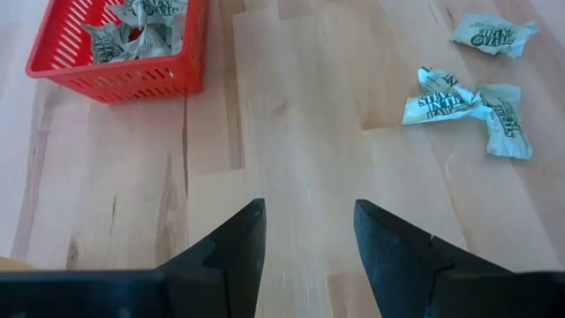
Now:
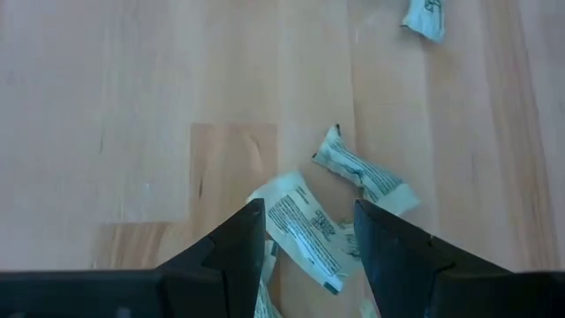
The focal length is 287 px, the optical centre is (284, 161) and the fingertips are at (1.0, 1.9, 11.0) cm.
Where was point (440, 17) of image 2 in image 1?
[524, 138]
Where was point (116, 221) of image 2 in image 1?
out of view
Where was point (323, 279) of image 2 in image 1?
out of view
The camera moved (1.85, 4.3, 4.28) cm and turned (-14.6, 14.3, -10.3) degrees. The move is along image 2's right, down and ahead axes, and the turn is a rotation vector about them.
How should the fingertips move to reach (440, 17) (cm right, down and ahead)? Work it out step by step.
Same point in image 1: (524, 138)
Lens distortion: small
Without the rotation = (524, 138) rotated by (14.6, -14.3, 10.3) degrees = (433, 104)
Shift in y = 104 - 17 = 87 px
Pixels from centre = 104 - 161 = -57 px
Depth = (focal length * move down - pixels from centre * move ahead) / shift = (287 * 4.3 - (-57) * 4.28) / 87 = (1234.1 - (-243.96)) / 87 = 1478.06 / 87 = 17.0 cm
Right of the camera ~ 9.4 cm
Down from the camera ~ -8.7 cm
Offset = (right, down, depth) - fingertips = (9.4, -8.7, 17.0) - (1.0, 1.9, 11.0) = (8.4, -10.6, 6.0) cm
Between the fingers? no
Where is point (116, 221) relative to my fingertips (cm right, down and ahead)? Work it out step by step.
Same point in image 1: out of view, so can't triangulate
Depth by eye ~ 13.1 cm
Right of the camera = (x - centre x) * depth / focal length = (116 - 284) * 13.1 / 287 = -7.7 cm
Down from the camera = (y - centre y) * depth / focal length = (221 - 161) * 13.1 / 287 = 2.7 cm
Offset = (right, down, depth) - fingertips = (-7.7, 2.7, 13.1) - (1.0, 1.9, 11.0) = (-8.7, 0.8, 2.1) cm
Between the fingers? no
